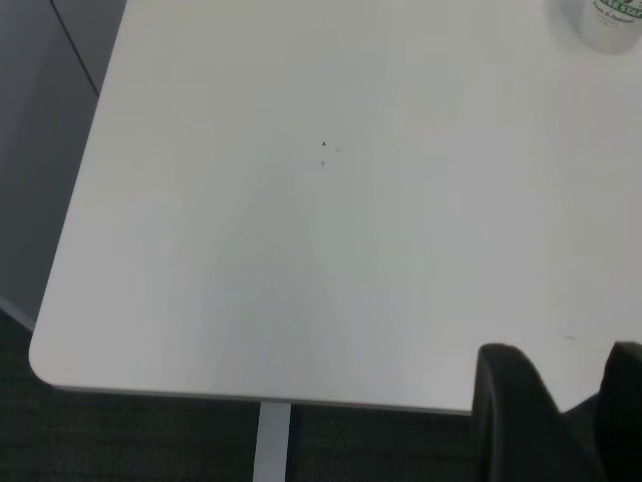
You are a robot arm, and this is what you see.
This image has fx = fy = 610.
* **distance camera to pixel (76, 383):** 474 mm
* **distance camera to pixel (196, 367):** 477 mm
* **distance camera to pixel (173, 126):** 575 mm
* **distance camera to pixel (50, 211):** 1004 mm
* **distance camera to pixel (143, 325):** 492 mm
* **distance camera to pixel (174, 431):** 1301 mm
